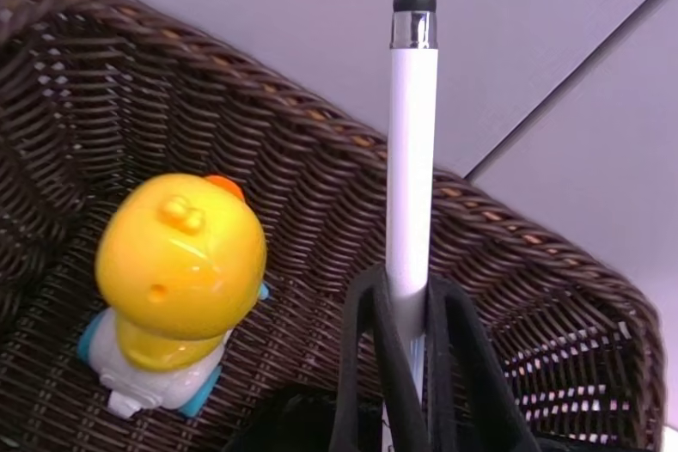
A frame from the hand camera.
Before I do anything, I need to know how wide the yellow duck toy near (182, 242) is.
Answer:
My estimate is 4.4 centimetres.
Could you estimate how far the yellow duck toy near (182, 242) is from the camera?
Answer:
It's roughly 15.1 centimetres from the lens.
